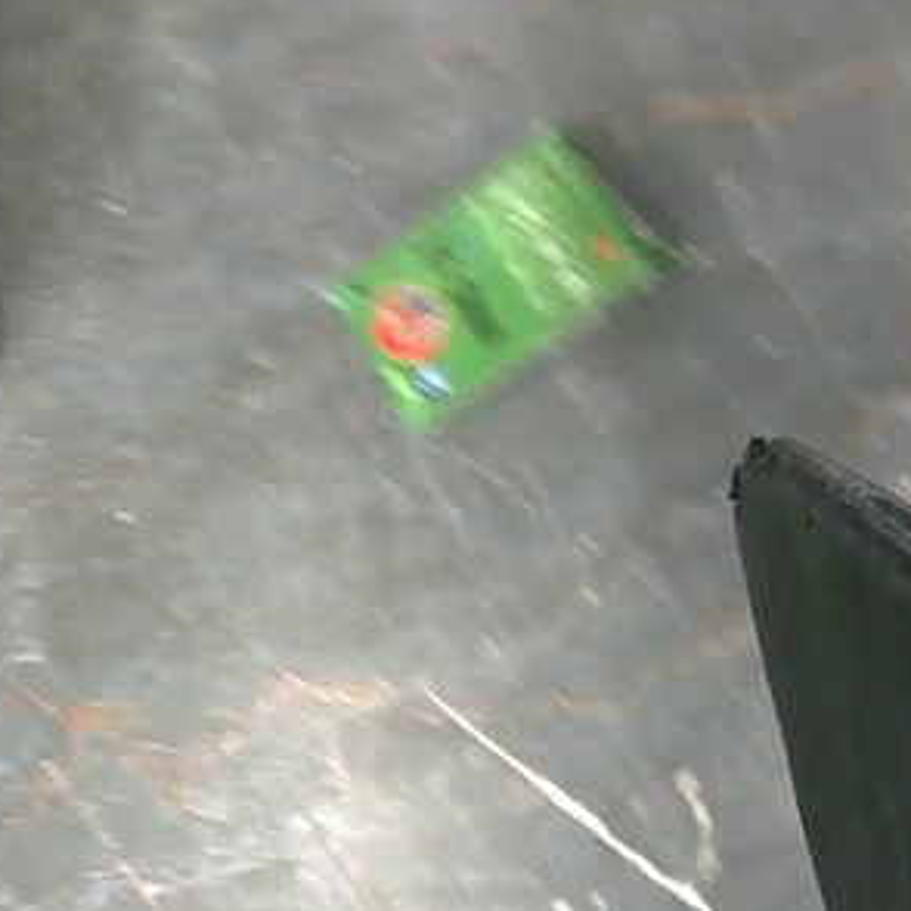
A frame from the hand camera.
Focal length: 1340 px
Tell me how wide the green carton is. Answer in a sentence.
To fit around the green carton, the fingers should spread 3.3 centimetres.
Say the depth of the green carton. Answer in a sentence.
The camera's distance to the green carton comes out to 25.6 centimetres.
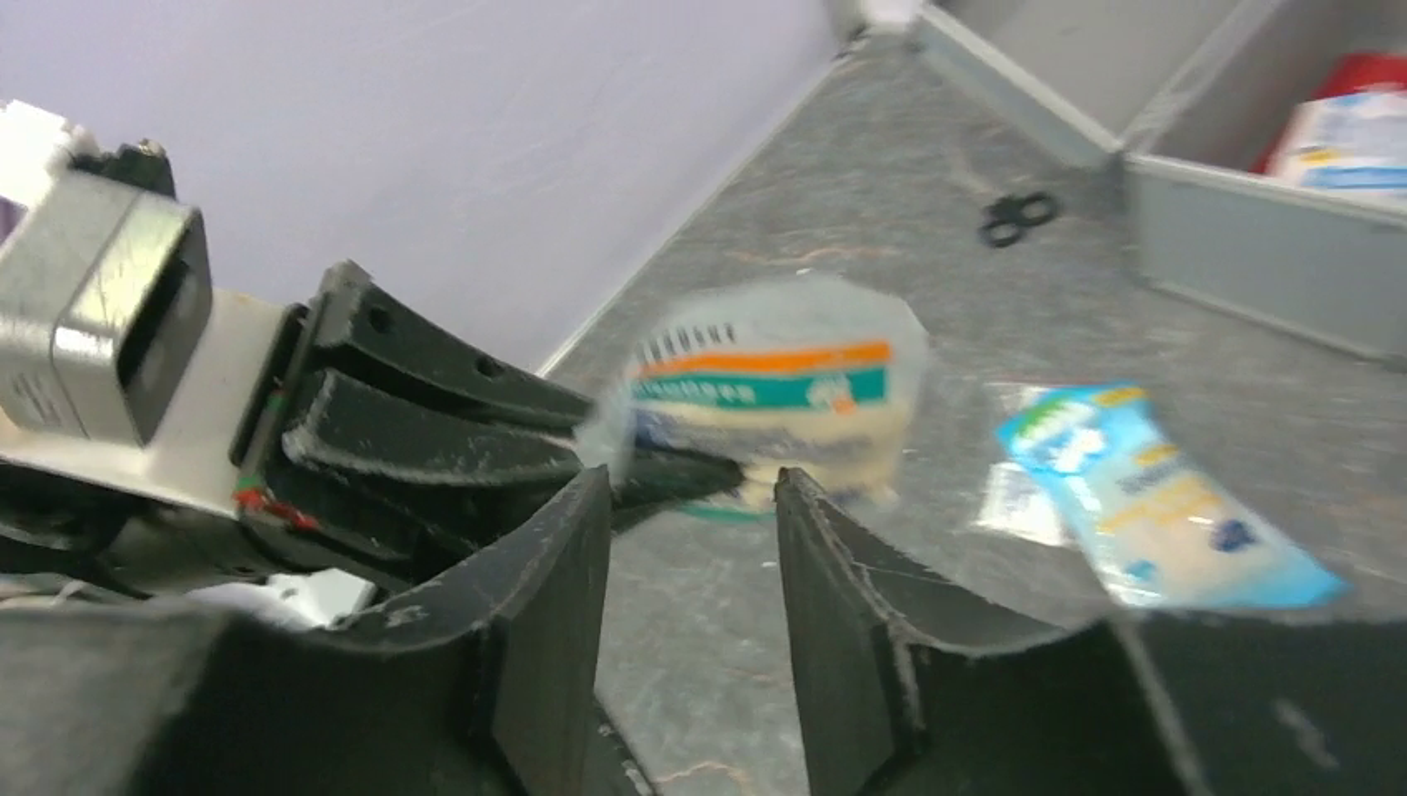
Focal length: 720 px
Tell me how wide the packet at x=1185, y=551 is. Answer in a sentence.
To fit around the packet at x=1185, y=551, the fingers should spread 8.4 centimetres.
Say the depth of the shallow grey divided plastic tray. Answer in a sentence.
The camera's distance to the shallow grey divided plastic tray comes out to 46.8 centimetres.
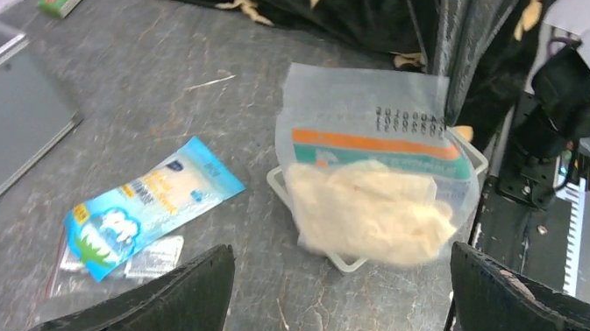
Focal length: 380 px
Say the depth of the packet at x=126, y=218. Answer in a sentence.
The camera's distance to the packet at x=126, y=218 comes out to 38.0 centimetres.
